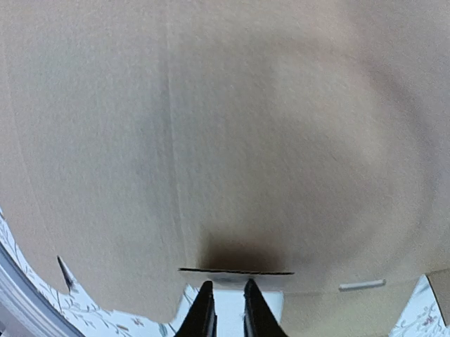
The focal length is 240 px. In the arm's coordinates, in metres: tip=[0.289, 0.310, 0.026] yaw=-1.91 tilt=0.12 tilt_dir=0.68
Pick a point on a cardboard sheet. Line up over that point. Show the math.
Cardboard sheet: at (268, 136)
Spot straight below the gripper: (232, 264)
Error right in the image ≈ 0.014 m
Error up in the image ≈ 0.062 m
Image right, in the arm's axes = (cos(yaw), sin(yaw)) = (cos(-1.91), sin(-1.91)) = (-0.333, -0.943)
Image up, in the arm's axes = (-sin(yaw), cos(yaw)) = (0.943, -0.333)
Move = error right × image right + error up × image up = 0.014 × (-0.333, -0.943) + 0.062 × (0.943, -0.333) = (0.054, -0.034) m
Goal = tip + move = (0.289, 0.310) + (0.054, -0.034) = (0.343, 0.276) m
Length of the move = √(0.054² + (-0.034)²) = 0.064 m
Lined up already (within 0.02 m)? 0.064 ≥ 0.02, so no
